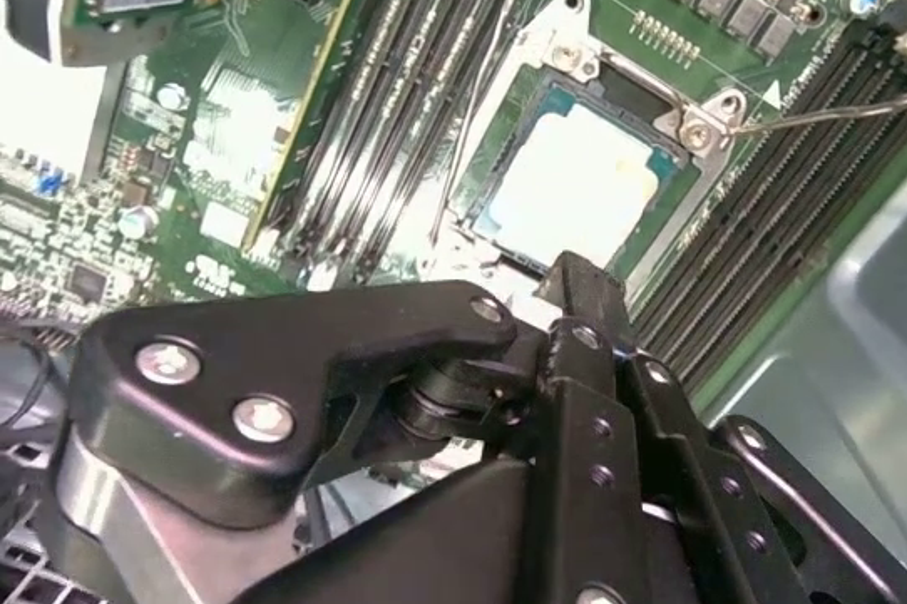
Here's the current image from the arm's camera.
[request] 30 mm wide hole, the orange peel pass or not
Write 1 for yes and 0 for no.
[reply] No orange peel in this image.
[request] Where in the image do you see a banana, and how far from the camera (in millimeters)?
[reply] Banana not visible.
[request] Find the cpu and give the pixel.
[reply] (x=578, y=189)
